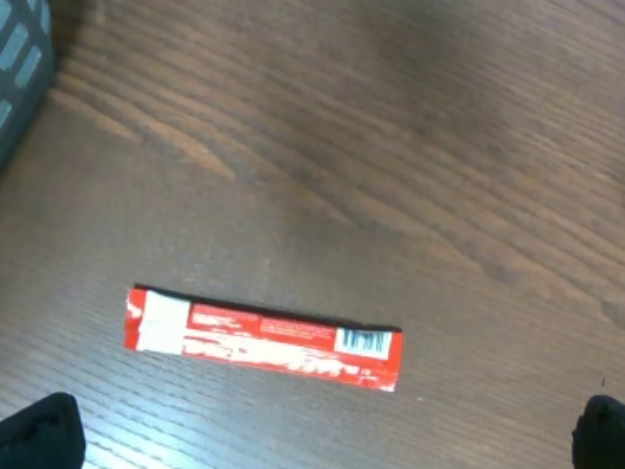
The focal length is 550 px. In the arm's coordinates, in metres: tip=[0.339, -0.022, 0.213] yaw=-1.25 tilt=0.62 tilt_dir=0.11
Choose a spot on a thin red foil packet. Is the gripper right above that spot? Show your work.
Thin red foil packet: pixel (259, 338)
Spot straight below the gripper: (265, 350)
Offset right in the image ≈ -0.004 m
Offset up in the image ≈ 0.007 m
Image right, in the arm's axes = (cos(yaw), sin(yaw)) = (cos(-1.25), sin(-1.25)) = (0.315, -0.949)
Image up, in the arm's axes = (-sin(yaw), cos(yaw)) = (0.949, 0.315)
Move = offset right * image right + offset up * image up = -0.004 * (0.315, -0.949) + 0.007 * (0.949, 0.315) = (0.005, 0.006) m
Target = tip + move = (0.339, -0.022) + (0.005, 0.006) = (0.344, -0.016) m
Distance to move = sqrt(0.005^2 + 0.006^2) = 0.008 m
Lined up (within 0.02 m)? 0.008 < 0.02, so yes
